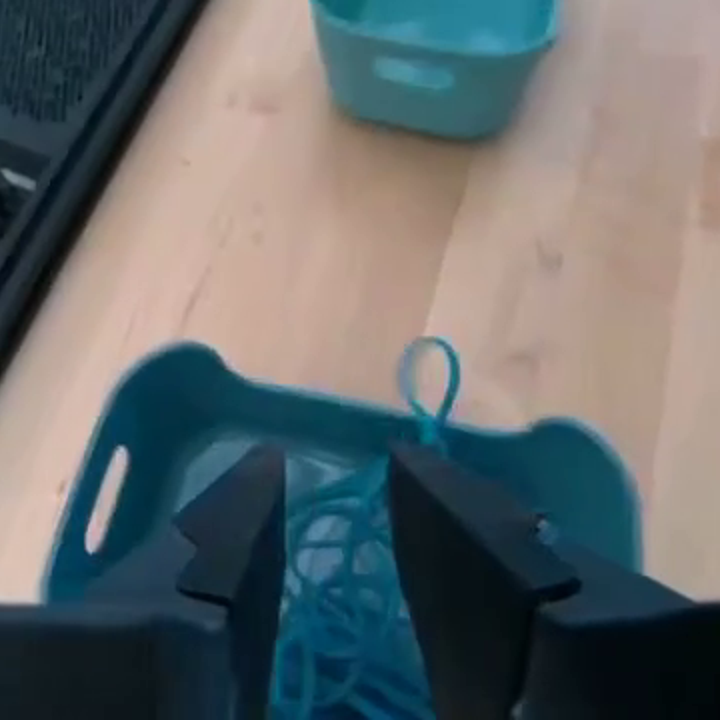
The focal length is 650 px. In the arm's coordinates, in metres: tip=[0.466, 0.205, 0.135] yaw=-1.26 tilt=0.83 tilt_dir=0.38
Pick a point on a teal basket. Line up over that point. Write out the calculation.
Teal basket: pixel (429, 59)
Spot straight below the gripper: (339, 592)
Offset right in the image ≈ 0.042 m
Offset up in the image ≈ 0.193 m
Image right, in the arm's axes = (cos(yaw), sin(yaw)) = (cos(-1.26), sin(-1.26)) = (0.306, -0.952)
Image up, in the arm's axes = (-sin(yaw), cos(yaw)) = (0.952, 0.306)
Move = offset right · image right + offset up · image up = 0.042 · (0.306, -0.952) + 0.193 · (0.952, 0.306) = (0.197, 0.019) m
Target = tip + move = (0.466, 0.205) + (0.197, 0.019) = (0.663, 0.224) m
Distance to move = √(0.197² + 0.019²) = 0.198 m
Lined up before moving (within 0.02 m)? 0.198 ≥ 0.02, so no
